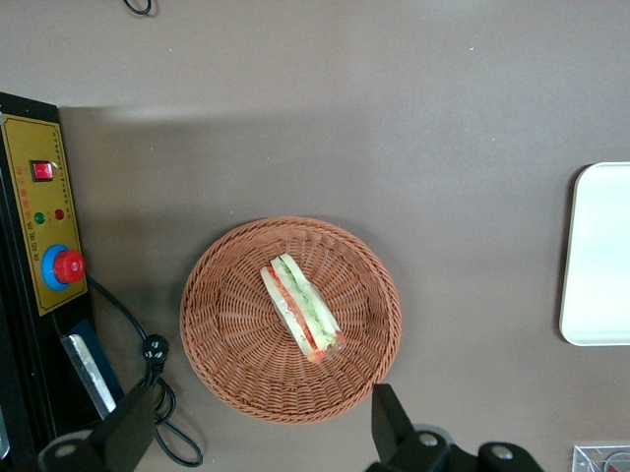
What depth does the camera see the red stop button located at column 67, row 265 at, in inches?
18.2 in

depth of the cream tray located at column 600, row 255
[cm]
53.7 cm

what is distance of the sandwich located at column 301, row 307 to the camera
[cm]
45.6 cm

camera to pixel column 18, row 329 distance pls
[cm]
41.0 cm

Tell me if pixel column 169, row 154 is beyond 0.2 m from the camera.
Yes

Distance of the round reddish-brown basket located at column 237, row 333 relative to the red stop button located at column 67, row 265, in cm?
23.4 cm

